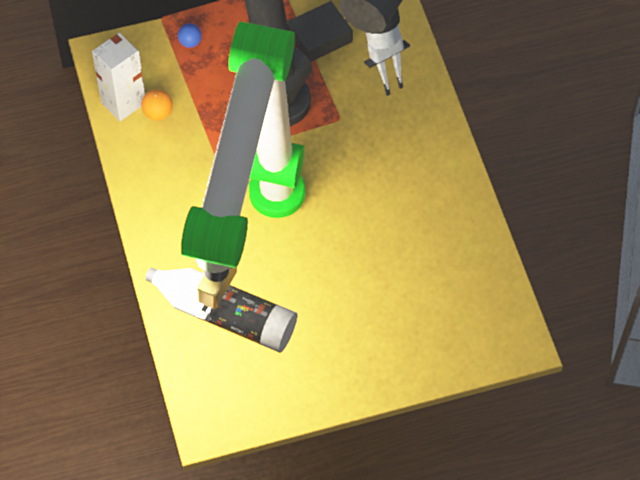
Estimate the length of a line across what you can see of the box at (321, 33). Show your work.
Actual size ≈ 11.4 cm
Endpoints: (310, 10), (330, 52)
Apparent size = √((330 - 310)² + (52 - 10)²) = 47 px
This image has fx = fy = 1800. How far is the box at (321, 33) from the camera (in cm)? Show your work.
Distance from the camera = focal length × actual size / apparent size = 1800 × 11.4 / 47 = 436.6 cm
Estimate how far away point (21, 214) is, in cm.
476.9
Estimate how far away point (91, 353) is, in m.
4.571
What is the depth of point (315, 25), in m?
4.259
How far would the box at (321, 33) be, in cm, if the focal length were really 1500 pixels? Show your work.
Distance from the camera = focal length × actual size / apparent size = 1500 × 11.4 / 47 = 363.8 cm
